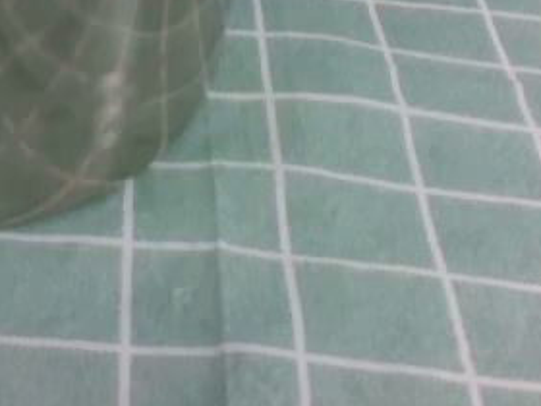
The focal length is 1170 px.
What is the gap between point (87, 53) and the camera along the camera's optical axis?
0.987 ft

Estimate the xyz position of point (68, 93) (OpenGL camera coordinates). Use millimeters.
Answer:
(-53, 29, -307)

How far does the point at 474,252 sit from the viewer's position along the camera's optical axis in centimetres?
36.1

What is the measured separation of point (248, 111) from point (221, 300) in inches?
3.53

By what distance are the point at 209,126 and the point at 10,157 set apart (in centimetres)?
8.7

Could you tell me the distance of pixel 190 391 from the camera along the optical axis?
0.299 m

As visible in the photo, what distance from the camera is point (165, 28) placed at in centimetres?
32.0

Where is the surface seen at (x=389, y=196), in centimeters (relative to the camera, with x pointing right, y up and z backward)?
(3.7, 0.2, -37.4)

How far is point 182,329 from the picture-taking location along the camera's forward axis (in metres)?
0.314

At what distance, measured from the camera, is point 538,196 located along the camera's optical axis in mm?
389

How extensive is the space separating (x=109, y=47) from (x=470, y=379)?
0.430 ft

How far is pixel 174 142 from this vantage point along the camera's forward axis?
0.371 meters

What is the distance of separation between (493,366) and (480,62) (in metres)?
0.150

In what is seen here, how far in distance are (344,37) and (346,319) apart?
144 millimetres

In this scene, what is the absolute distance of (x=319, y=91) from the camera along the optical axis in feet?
1.340

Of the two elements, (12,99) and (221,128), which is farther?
(221,128)

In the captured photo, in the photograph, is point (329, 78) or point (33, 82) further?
point (329, 78)

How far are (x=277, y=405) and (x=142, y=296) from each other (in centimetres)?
4.9

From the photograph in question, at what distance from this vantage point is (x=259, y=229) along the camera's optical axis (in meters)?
0.350

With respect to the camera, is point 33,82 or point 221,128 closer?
point 33,82

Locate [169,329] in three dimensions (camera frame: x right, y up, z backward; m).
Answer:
(-0.027, -0.034, -0.313)
